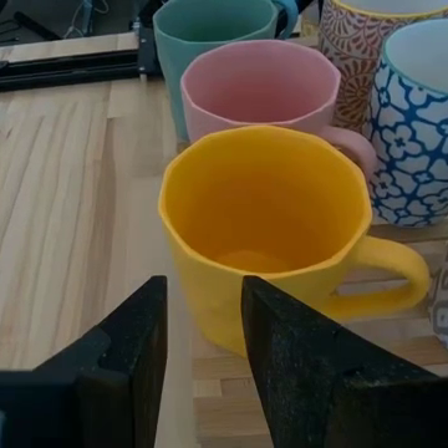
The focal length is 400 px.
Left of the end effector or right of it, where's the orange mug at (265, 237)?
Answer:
Right for the orange mug at (265, 237).
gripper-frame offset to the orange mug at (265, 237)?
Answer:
Go 1.7 inches right, 1.2 inches down and 5.0 inches forward.
